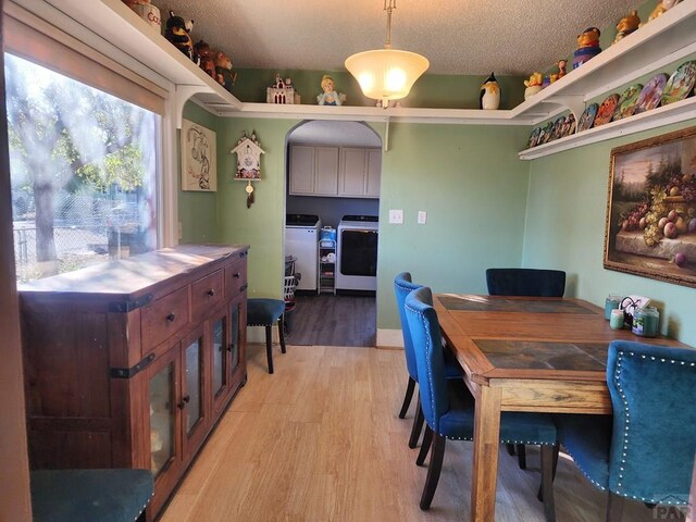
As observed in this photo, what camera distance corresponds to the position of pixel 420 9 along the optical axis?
2.30 metres

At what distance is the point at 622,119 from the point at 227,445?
8.29 ft

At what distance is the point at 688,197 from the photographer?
1.71 m

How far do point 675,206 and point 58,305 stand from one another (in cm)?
233

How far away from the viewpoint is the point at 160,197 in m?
2.61

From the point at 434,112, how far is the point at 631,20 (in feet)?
5.01

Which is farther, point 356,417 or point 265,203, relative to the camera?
point 265,203

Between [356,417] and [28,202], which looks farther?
[356,417]

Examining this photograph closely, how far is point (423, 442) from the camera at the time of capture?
205 centimetres

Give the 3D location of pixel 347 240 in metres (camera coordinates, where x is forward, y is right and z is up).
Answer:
(5.61, -0.01, 0.26)

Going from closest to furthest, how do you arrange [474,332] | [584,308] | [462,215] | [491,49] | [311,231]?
[474,332] < [584,308] < [491,49] < [462,215] < [311,231]

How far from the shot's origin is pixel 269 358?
3098mm

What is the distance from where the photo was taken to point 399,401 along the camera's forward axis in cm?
274

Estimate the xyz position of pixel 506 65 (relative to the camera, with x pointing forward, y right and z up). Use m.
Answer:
(3.22, 1.19, 1.47)

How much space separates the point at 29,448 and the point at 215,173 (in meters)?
2.51

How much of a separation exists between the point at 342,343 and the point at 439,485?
1.99m

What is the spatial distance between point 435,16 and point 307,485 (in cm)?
252

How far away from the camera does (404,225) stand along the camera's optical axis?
3.62 m

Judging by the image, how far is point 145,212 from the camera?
249 centimetres

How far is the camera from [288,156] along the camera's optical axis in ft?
19.5

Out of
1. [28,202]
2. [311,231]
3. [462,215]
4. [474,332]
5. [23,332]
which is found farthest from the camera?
[311,231]

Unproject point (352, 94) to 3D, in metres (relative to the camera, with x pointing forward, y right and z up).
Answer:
(3.49, 0.04, 1.36)

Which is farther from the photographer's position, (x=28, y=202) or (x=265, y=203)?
(x=265, y=203)
